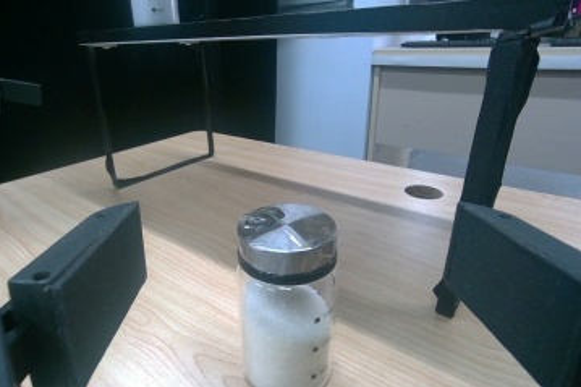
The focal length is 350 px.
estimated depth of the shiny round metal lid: 0.23 meters
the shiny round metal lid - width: 0.06 meters
